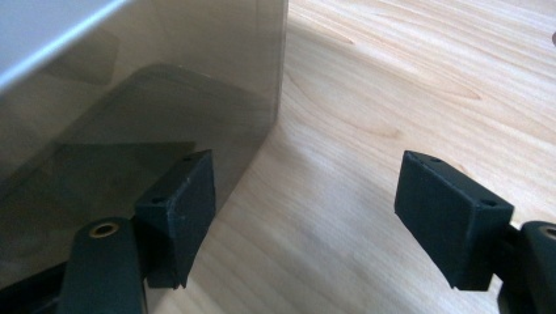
If I'm looking through this camera, how far away is the point at (384, 55)? (Unit: cm) Return JSON.
Answer: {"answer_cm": 21.6}
Depth reading at the point at (300, 174)? (Unit: cm) Return JSON.
Answer: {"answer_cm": 16.2}
From where this photo was taken, how far away is the point at (397, 96)? (Unit: cm) Return JSON.
Answer: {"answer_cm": 19.2}
How far is the point at (324, 144) from where the picture was taken? (Unit: cm) Return JSON.
Answer: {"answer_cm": 17.3}
Straight-line distance, the point at (324, 144) to the point at (300, 174)? (Unit: cm) Return JSON.
Answer: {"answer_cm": 2.6}
Which one is less deep in the scene, the point at (395, 266) or the point at (165, 198)? Return JSON.
Answer: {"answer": "point at (165, 198)"}
Estimate how far from the lens the point at (365, 141) is. (Unit: cm) Return JSON.
Answer: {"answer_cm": 17.3}
From the point at (397, 96), how far is the point at (365, 141)? (Unit: cm) Return JSON.
Answer: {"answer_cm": 4.7}
